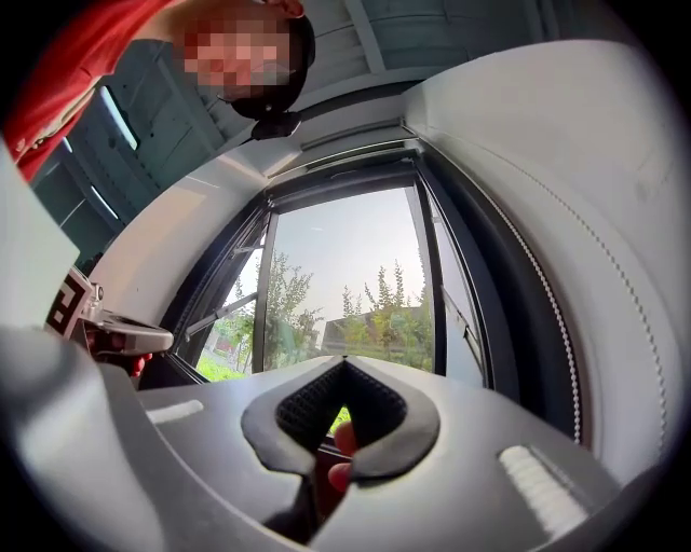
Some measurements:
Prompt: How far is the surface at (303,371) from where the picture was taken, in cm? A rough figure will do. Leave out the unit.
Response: 9

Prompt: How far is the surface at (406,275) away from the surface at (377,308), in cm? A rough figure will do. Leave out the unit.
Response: 14

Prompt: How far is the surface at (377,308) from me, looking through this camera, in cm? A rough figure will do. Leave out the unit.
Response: 51

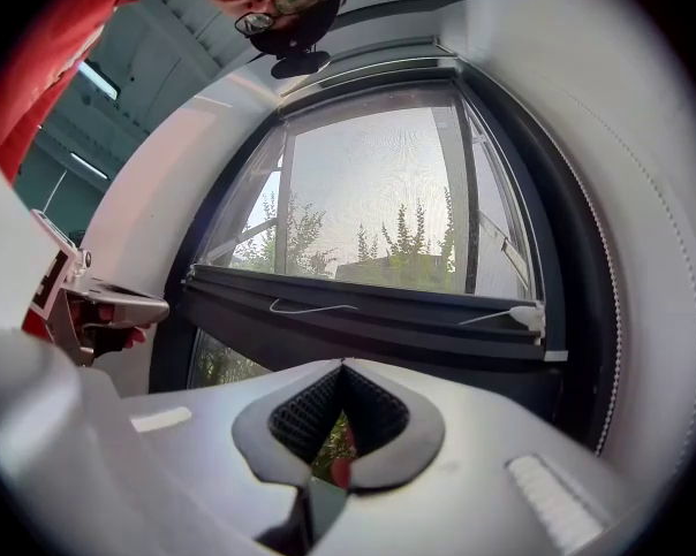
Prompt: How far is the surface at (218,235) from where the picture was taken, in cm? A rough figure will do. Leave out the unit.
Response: 42

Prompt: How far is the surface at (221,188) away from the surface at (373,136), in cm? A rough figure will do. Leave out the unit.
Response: 53

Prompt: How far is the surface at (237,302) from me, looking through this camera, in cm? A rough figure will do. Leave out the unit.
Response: 27

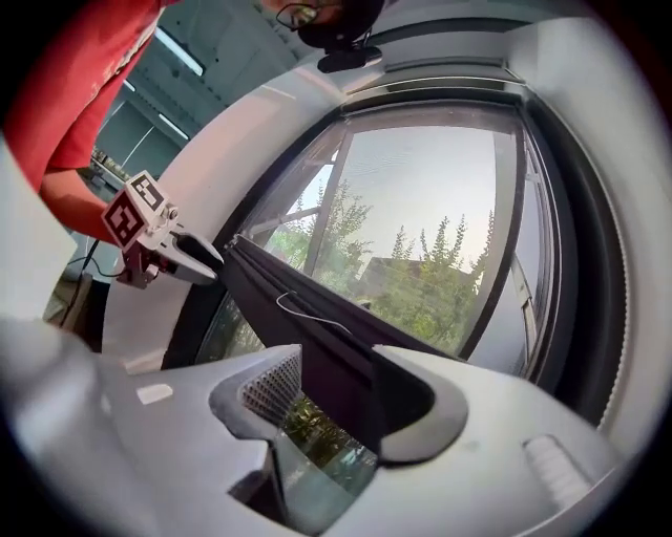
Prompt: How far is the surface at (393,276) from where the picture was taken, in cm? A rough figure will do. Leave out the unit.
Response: 51

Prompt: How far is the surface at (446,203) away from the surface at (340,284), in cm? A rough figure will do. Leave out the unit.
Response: 47

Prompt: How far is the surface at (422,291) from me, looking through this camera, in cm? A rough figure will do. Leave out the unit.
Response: 45

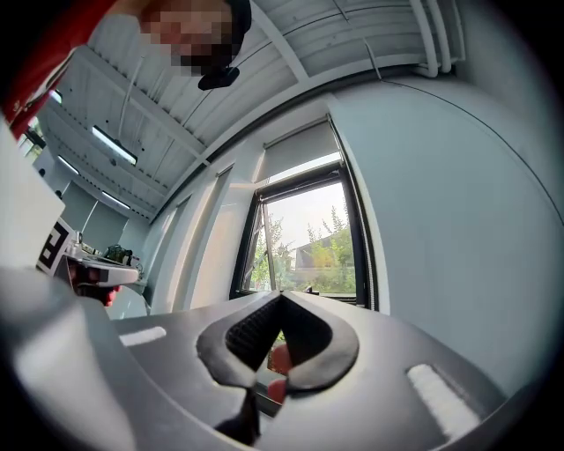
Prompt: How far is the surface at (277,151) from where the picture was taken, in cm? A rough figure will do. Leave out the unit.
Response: 122

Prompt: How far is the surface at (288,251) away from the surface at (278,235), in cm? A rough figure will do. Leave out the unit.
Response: 16

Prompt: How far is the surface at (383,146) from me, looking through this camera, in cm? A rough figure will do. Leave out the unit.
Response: 37

